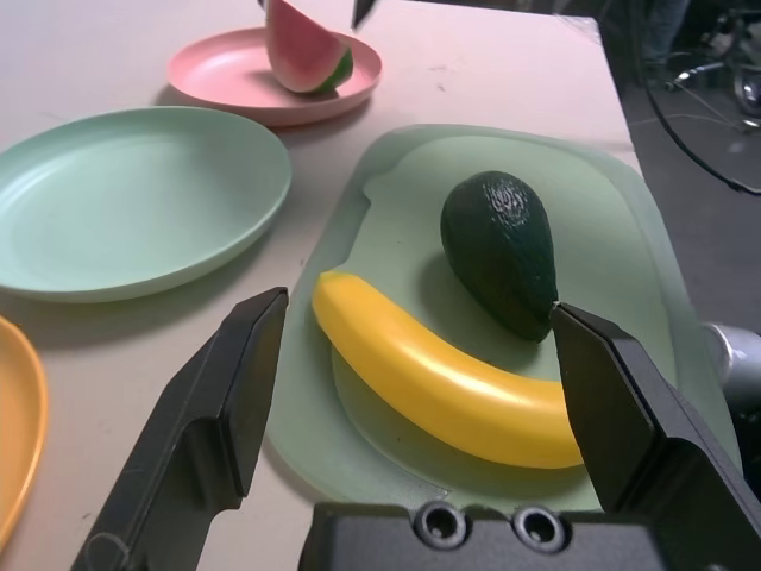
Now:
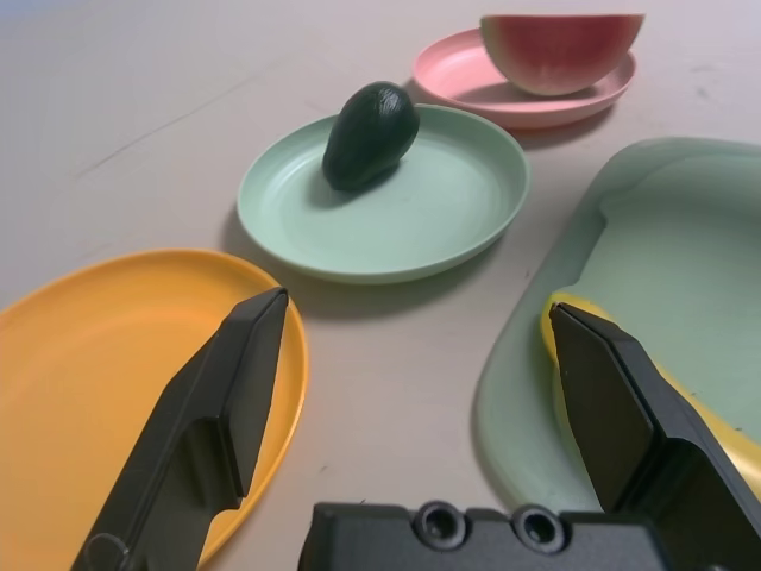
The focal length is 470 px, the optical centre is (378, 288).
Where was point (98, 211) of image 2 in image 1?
out of view
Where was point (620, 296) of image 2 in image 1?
[386, 268]
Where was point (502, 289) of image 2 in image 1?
[276, 280]
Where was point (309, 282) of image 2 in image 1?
[52, 309]
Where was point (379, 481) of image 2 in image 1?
hidden
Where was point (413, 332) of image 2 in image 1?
[183, 341]
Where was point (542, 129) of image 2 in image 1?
[306, 124]
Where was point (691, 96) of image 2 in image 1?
[432, 90]
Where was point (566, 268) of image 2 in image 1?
[336, 250]
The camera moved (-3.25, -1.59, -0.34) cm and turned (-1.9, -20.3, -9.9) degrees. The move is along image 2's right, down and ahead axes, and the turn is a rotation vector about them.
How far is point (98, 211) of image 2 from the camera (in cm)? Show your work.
Same point in image 1: out of view, so can't triangulate
Depth ~ 38.4 cm
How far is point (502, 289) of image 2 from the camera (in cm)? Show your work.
Same point in image 1: (276, 280)
Lens distortion: small
Without the rotation = (276, 280) rotated by (1.9, 20.3, 9.9) degrees = (448, 262)
Disparity in x = 448 - 502 = -54 px
Pixels from centre = 448 - 378 = 70 px
Depth = (focal length * move right - pixels from centre * move ahead) / disparity = (470 * (-3.25) - 70 * (-0.34)) / (-54) = (-1527.5 - (-23.8)) / (-54) = -1503.7 / (-54) = 27.8 cm
